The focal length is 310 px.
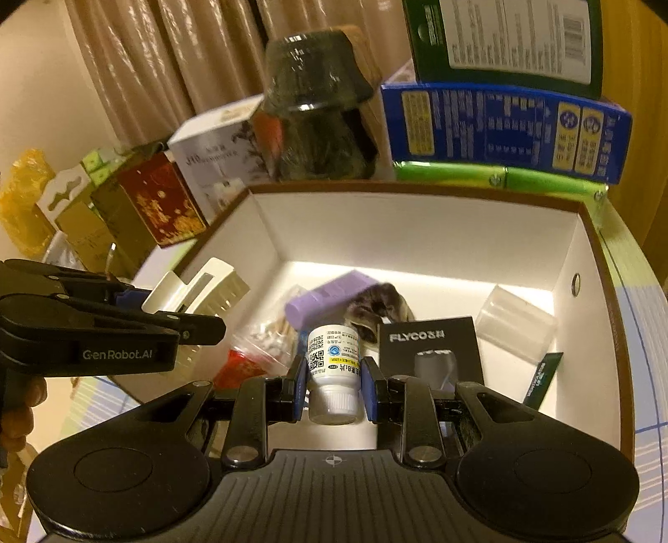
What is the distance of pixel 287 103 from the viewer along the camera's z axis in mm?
272

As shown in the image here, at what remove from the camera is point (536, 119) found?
0.738ft

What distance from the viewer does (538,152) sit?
0.250 m

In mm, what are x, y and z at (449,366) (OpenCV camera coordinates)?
(85, 57, 212)

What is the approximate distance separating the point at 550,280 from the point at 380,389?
0.868ft

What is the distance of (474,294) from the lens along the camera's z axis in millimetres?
298

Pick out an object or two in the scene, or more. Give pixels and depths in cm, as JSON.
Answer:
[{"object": "bottle", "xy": [334, 367], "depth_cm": 12.7}]

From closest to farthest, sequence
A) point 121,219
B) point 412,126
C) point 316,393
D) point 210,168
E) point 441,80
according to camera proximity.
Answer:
1. point 316,393
2. point 441,80
3. point 412,126
4. point 210,168
5. point 121,219

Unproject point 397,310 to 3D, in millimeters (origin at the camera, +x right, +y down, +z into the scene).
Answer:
(58, 20, 271)

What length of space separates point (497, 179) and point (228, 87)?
1.295 m

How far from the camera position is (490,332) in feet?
0.837

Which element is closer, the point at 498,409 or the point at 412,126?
the point at 498,409

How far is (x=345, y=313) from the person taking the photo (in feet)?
0.958

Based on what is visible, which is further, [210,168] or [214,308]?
[210,168]

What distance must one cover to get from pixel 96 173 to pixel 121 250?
1.422 ft

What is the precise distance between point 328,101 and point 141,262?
1.017m

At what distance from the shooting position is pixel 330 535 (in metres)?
0.037

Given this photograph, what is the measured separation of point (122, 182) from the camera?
0.379 meters
